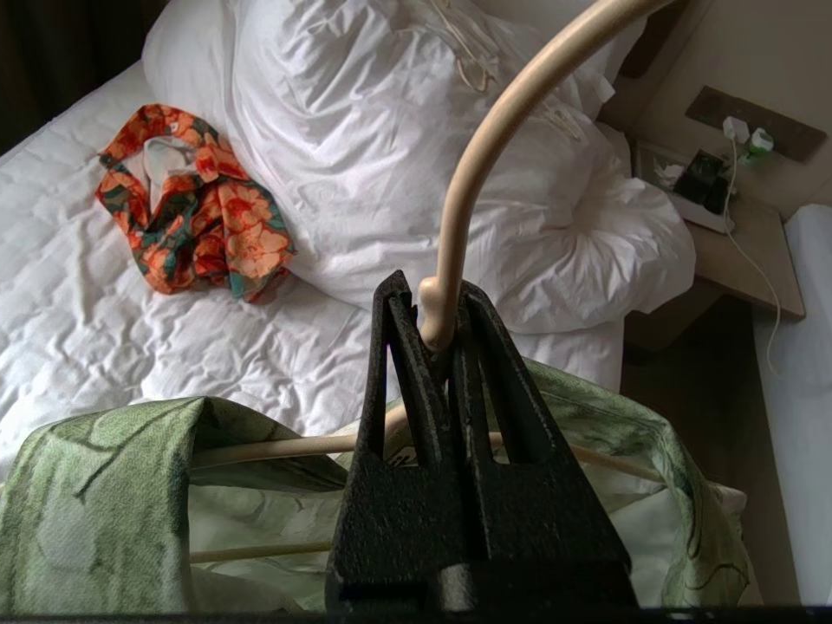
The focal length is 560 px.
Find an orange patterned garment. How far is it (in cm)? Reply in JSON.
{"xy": [206, 235], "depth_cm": 85.8}
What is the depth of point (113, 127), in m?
1.067
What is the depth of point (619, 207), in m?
1.069
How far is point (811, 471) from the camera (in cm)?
114.2
